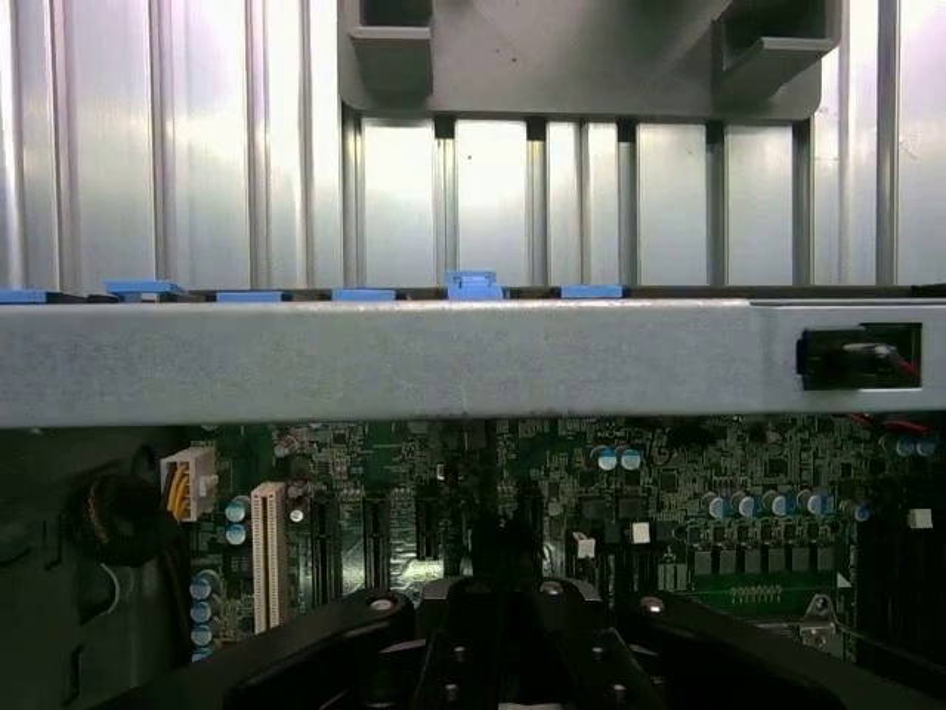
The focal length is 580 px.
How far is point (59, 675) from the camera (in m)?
0.164
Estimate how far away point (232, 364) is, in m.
0.080
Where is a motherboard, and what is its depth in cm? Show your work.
Position in the image: (736, 514)
Edge pixels: (191, 541), (863, 521)
Size in pixels = sqrt((863 - 191)**2 + (541 - 521)**2) = 672 px
Physical size ~ 27.2 cm
Depth = focal length * physical size / size in pixels = 580 * 27.2 / 672 = 23.5 cm
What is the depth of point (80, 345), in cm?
7.9
